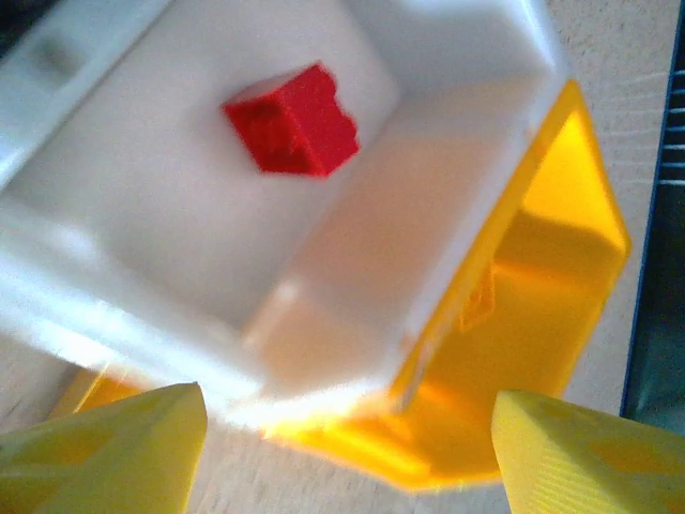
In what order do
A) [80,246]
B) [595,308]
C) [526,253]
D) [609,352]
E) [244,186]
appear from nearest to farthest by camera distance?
1. [80,246]
2. [244,186]
3. [595,308]
4. [526,253]
5. [609,352]

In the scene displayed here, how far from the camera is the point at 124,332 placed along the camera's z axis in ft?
0.388

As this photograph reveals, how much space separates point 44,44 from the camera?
0.120 metres

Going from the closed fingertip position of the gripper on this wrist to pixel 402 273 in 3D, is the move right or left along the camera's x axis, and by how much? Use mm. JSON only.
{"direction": "right", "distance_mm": 20}

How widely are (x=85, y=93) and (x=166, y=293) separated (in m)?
0.074

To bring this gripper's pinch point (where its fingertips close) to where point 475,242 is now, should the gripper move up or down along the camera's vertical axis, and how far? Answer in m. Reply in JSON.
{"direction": "up", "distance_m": 0.039}

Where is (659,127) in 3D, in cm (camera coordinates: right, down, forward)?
(31.5, -12.8, 40.9)

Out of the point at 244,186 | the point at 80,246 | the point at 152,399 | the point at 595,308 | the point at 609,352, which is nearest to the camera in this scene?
the point at 152,399

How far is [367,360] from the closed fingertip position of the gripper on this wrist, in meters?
0.042

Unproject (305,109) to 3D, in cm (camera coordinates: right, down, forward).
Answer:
(-1.2, -4.6, 13.0)

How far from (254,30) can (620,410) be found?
1.885 ft

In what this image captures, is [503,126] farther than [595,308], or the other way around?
[595,308]

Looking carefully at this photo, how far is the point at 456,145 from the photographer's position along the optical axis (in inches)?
6.42

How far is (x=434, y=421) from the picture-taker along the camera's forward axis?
0.237 meters

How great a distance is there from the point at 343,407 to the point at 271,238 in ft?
0.257

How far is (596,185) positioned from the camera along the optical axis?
7.44 inches

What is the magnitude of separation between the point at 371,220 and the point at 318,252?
2.8 centimetres

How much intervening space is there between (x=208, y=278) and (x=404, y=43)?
0.131m

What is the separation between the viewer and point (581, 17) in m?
0.294

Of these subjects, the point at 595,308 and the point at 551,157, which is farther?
the point at 595,308

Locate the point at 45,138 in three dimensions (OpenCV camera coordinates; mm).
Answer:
(-92, -37, 128)

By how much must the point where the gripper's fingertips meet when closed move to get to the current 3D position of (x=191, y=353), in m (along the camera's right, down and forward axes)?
(-0.049, -0.004, 0.037)

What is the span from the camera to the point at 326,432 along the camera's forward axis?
0.568ft

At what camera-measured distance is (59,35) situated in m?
0.122

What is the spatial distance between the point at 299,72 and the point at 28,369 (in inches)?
5.34

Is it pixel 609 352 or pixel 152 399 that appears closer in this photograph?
pixel 152 399

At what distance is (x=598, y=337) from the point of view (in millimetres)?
421
